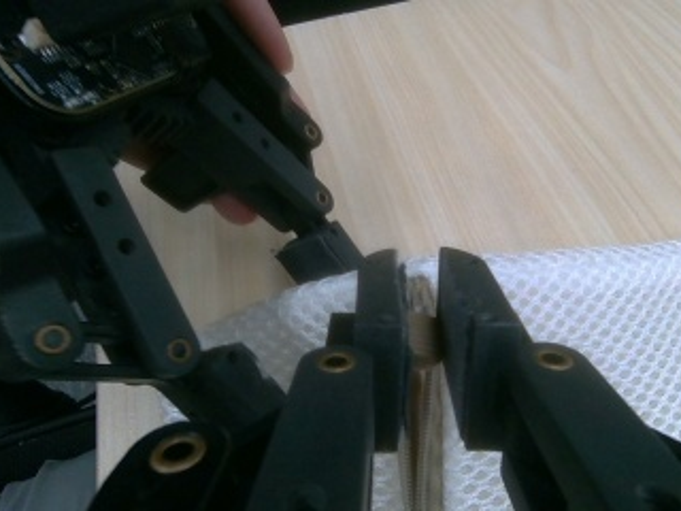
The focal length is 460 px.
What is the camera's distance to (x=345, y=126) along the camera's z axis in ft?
0.71

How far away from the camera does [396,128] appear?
214 millimetres

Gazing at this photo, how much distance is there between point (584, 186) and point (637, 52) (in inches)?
3.64

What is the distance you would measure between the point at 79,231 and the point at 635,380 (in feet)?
0.55

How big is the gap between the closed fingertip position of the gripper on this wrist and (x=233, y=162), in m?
0.07

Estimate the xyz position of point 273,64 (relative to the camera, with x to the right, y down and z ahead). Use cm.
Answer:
(-2.2, -6.4, 15.6)

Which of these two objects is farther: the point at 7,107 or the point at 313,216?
the point at 313,216

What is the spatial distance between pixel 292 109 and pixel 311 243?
0.151ft

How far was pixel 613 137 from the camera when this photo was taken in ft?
0.65

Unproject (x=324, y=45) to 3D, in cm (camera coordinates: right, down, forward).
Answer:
(-0.8, -11.1, 24.5)

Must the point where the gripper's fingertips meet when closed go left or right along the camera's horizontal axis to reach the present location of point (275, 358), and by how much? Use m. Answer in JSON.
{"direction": "left", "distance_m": 0.035}

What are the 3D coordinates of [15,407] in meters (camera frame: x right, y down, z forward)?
(-0.234, 0.110, 0.350)

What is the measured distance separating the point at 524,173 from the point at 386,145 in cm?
6.2

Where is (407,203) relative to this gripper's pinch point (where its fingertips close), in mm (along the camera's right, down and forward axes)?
(11, -31, 83)

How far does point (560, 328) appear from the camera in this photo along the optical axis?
15.3 cm

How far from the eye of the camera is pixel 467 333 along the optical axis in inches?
2.82

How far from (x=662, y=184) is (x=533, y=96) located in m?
0.07

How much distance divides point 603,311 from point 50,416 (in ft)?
1.18

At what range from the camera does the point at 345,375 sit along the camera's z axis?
0.06 m

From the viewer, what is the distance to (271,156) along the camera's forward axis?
0.14m

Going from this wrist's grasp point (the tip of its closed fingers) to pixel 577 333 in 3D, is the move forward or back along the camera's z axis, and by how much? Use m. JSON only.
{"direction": "forward", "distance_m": 0.042}

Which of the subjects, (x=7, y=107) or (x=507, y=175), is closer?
(x=7, y=107)

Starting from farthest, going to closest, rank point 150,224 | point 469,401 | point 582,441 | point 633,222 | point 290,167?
point 150,224 → point 633,222 → point 290,167 → point 469,401 → point 582,441

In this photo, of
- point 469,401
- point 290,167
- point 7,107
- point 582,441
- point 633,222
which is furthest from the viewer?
point 633,222

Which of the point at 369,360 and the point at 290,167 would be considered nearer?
the point at 369,360

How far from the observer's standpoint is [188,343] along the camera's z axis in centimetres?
10.8

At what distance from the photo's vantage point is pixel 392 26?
9.74 inches
